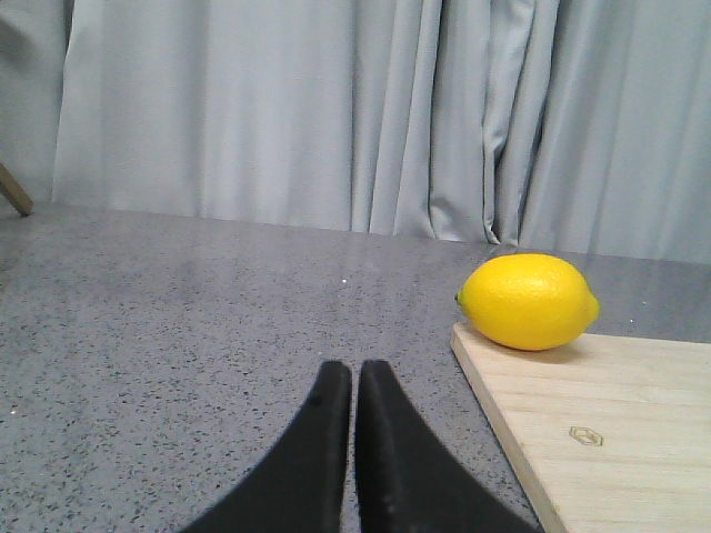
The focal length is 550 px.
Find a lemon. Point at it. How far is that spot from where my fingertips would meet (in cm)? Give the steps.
Where the fingertips would meet: at (354, 399), depth ≈ 11.6 cm
Lemon: at (527, 300), depth ≈ 35.5 cm
Ahead = object depth − fingertip depth = 35.5 − 11.6 = 23.9 cm
Right of the fingertips ≈ 11.1 cm
Down from the fingertips ≈ 0.3 cm
Straight-line distance = √(ahead² + right² + down²) = √(23.9² + 11.1² + 0.3²) = 26.4 cm
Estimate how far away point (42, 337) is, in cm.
36.5
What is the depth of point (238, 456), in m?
0.27
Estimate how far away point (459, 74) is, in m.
0.67
